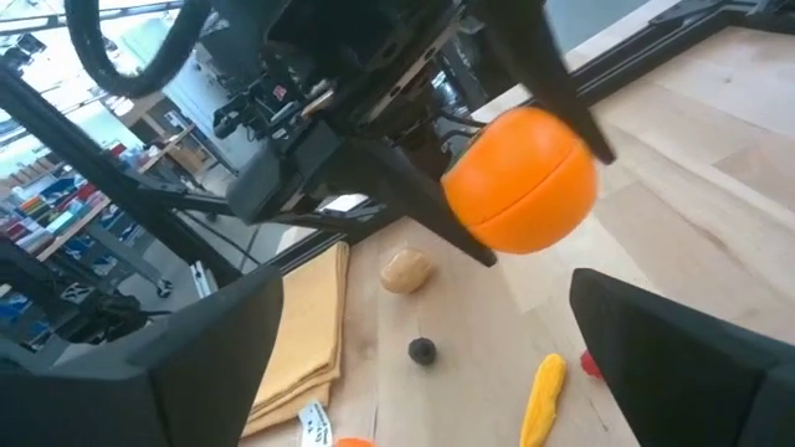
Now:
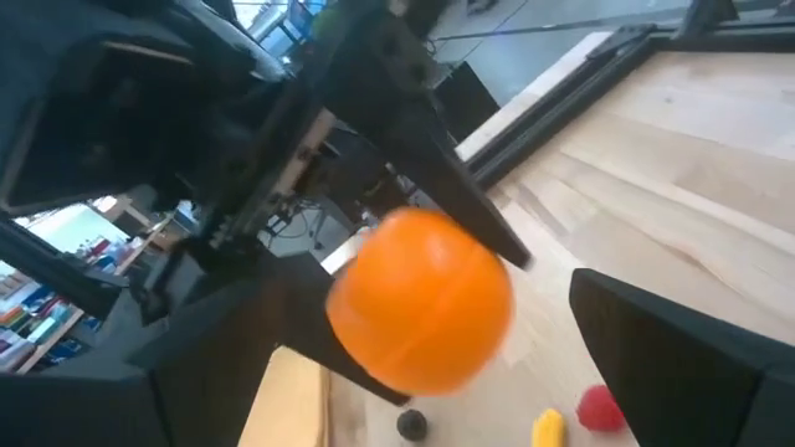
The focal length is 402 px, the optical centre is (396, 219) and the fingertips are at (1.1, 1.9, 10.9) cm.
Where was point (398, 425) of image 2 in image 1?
[409, 349]
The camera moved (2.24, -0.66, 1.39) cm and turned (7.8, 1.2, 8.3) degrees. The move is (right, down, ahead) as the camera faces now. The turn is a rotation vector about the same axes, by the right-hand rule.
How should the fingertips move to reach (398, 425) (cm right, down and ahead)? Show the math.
Match in image 1: (409, 349)
Lens distortion: small
Without the rotation = (409, 349) rotated by (-7.8, -1.2, -8.3) degrees = (425, 409)
Disparity in x = 425 - 398 = 27 px
Pixels from centre = 425 - 396 = 29 px
Depth = (focal length * move right - pixels from centre * move ahead) / disparity = (402 * 2.24 - 29 * 1.39) / 27 = (900.48 - 40.31) / 27 = 860.17 / 27 = 31.9 cm
Right of the camera ~ 0.1 cm
Down from the camera ~ 16.5 cm
From the fingertips = (right, down, depth) - fingertips = (0.1, 16.5, 31.9) - (1.1, 1.9, 10.9) = (-1.0, 14.6, 21.0) cm
Between the fingers? no
